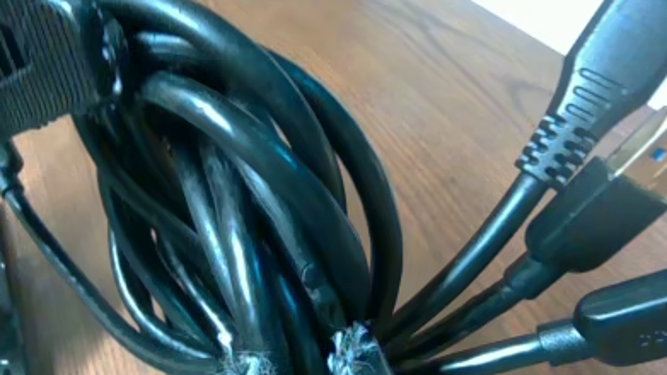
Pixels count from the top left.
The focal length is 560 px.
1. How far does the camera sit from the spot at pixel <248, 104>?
Roughly 8.7 centimeters.
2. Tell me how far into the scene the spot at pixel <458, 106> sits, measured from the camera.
Roughly 71.4 centimeters.
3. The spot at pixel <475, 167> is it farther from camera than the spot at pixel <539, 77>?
No.
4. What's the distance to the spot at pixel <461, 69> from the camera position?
Roughly 76.7 centimeters.
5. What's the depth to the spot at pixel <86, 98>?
Roughly 8.5 centimeters.
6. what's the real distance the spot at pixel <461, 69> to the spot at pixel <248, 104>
Roughly 71.9 centimeters.
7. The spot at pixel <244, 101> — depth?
Roughly 8.7 centimeters.
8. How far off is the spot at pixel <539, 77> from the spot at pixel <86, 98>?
Roughly 73.7 centimeters.
